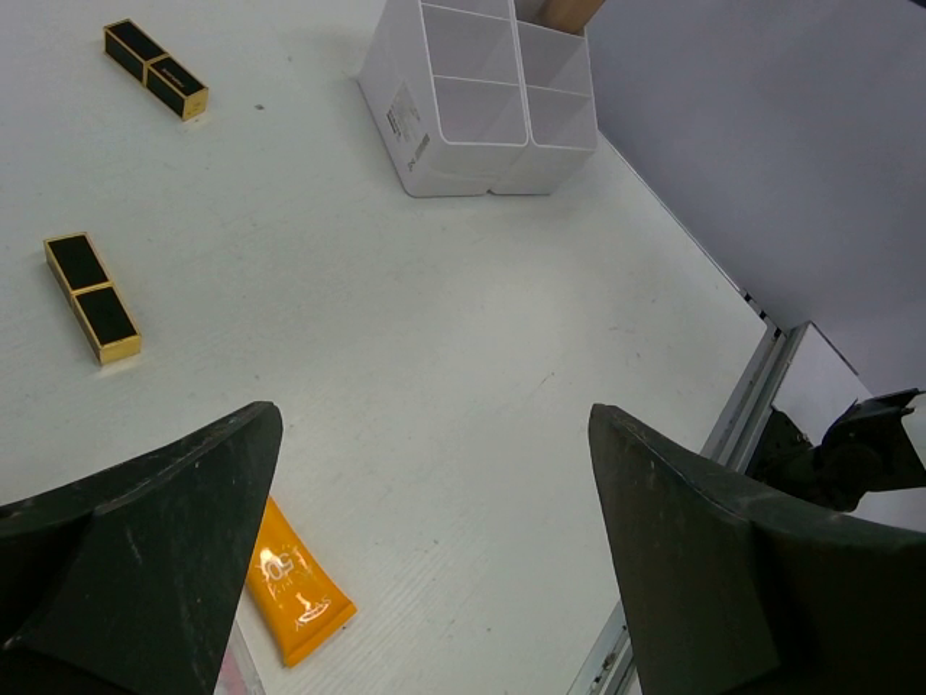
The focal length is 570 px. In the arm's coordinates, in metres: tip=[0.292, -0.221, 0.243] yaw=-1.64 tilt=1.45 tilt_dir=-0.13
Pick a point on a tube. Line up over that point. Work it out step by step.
Tube: at (297, 587)
Spot straight below the gripper: (266, 560)
Offset right in the picture ≈ 0.019 m
Offset up in the picture ≈ -0.012 m
Picture right, in the arm's axes = (cos(yaw), sin(yaw)) = (cos(-1.64), sin(-1.64)) = (-0.069, -0.998)
Picture up, in the arm's axes = (-sin(yaw), cos(yaw)) = (0.998, -0.069)
Move = offset right × picture right + offset up × picture up = 0.019 × (-0.069, -0.998) + (-0.012) × (0.998, -0.069) = (-0.013, -0.018) m
Goal = tip + move = (0.292, -0.221) + (-0.013, -0.018) = (0.279, -0.239) m
Length of the move = √((-0.013)² + (-0.018)²) = 0.022 m
Lined up before the move (within 0.02 m)? 0.022 ≥ 0.02, so no
